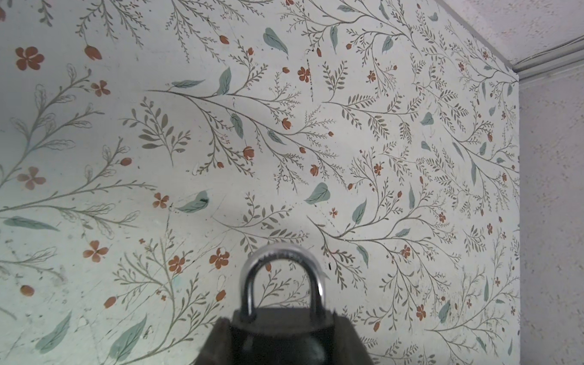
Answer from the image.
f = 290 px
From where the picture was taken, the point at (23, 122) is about 7.5 inches away.
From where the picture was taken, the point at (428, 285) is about 15.5 inches away.
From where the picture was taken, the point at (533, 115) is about 23.8 inches away.
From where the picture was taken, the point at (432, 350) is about 15.3 inches away.
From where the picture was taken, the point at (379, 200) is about 14.2 inches away.
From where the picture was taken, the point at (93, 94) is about 8.4 inches away.
